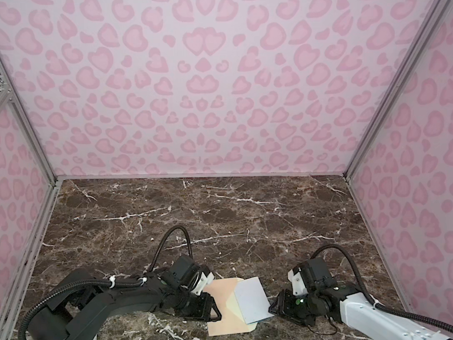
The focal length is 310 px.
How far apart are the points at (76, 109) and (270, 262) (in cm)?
81.3
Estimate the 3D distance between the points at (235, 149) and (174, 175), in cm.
25.9
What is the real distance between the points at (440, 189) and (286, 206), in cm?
43.6
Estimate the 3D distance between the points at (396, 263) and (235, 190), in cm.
58.0
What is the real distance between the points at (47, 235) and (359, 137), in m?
1.163
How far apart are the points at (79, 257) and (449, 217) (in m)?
1.055
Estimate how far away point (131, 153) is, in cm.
118.8
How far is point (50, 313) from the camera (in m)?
0.483
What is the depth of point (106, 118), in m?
1.070
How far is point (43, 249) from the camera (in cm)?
102.9
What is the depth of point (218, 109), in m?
1.049
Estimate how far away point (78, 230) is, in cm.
107.4
